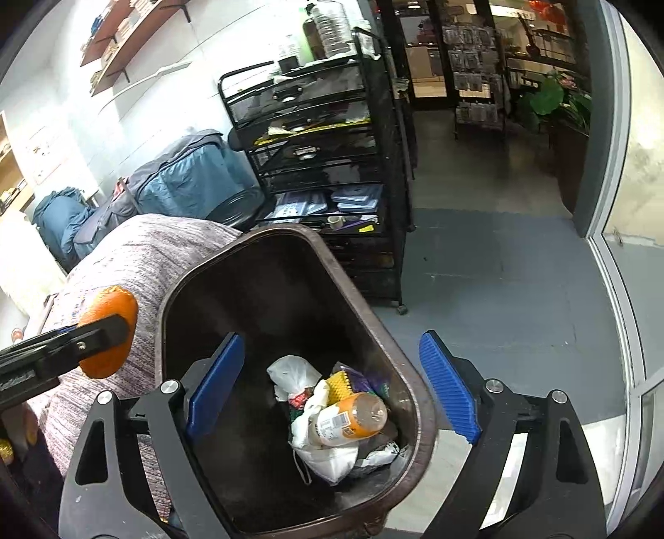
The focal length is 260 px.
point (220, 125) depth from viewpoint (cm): 105
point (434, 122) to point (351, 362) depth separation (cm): 197
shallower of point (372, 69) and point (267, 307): point (267, 307)
